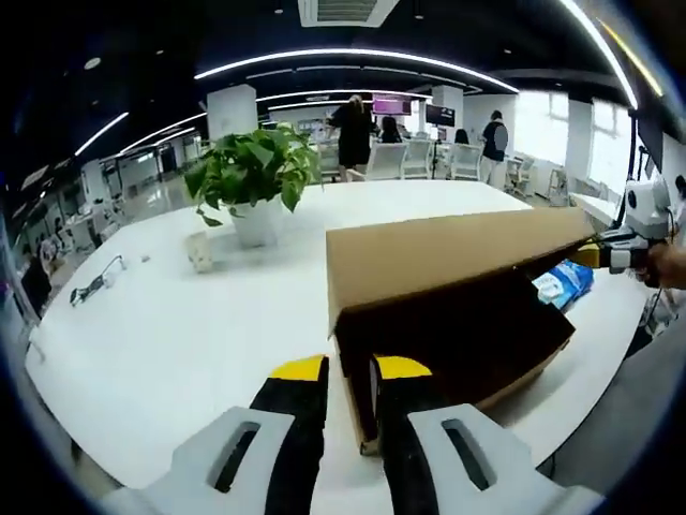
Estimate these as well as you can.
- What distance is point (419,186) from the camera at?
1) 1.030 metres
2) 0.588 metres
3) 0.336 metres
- 1)
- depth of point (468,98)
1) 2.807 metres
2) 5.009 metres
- 2)
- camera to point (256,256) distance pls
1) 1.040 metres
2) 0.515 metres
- 2)
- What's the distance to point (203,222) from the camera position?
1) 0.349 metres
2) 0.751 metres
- 2)
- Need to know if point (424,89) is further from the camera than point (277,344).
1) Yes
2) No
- 1)
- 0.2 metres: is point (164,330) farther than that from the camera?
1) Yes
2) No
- 1)
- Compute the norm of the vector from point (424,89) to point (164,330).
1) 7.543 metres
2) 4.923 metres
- 1)
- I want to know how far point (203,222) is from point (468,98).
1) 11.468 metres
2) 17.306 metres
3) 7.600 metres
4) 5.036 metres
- 3)
